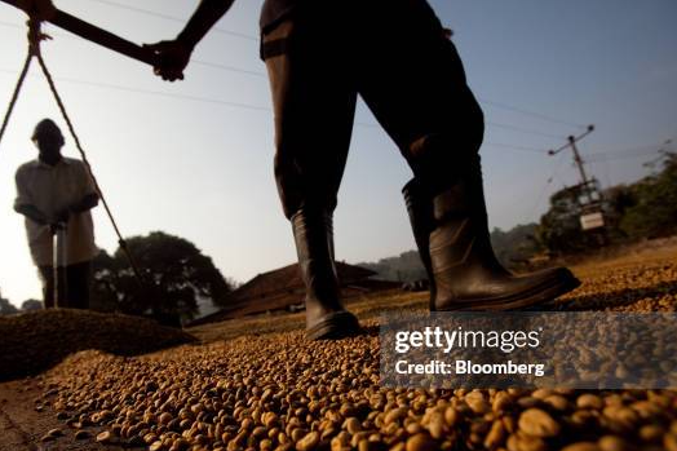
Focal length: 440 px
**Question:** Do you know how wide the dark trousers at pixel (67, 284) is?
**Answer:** 0.29 metres

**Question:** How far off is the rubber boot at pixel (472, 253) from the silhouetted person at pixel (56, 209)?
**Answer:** 2.49 metres

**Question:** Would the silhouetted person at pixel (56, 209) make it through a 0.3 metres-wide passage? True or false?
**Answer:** false

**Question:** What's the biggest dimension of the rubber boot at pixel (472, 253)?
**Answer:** 0.41 metres

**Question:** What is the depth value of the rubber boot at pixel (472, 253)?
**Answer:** 1.03 metres

